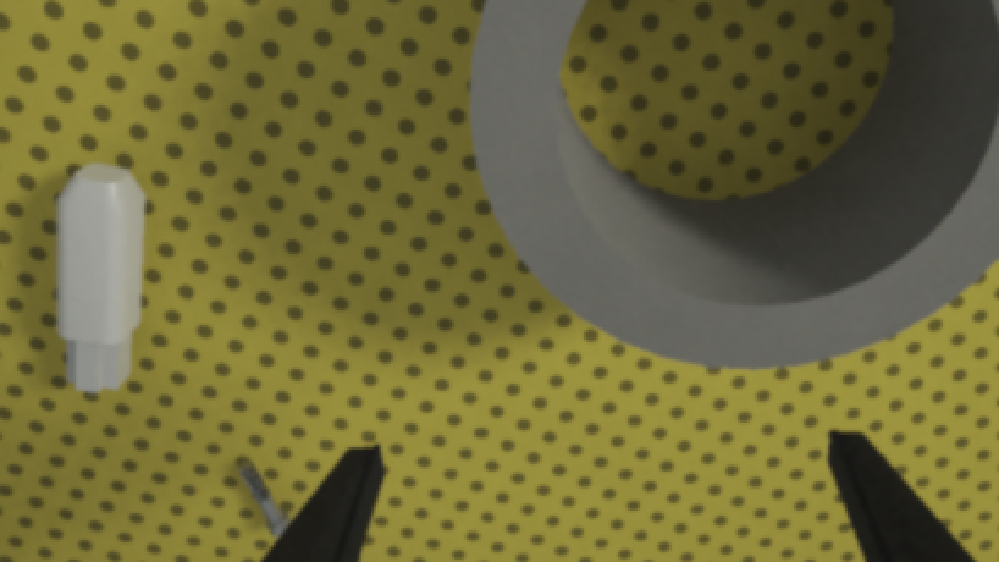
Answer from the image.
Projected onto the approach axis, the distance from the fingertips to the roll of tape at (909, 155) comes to two inches.
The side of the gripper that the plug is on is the left.
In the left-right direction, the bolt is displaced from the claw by four inches left.
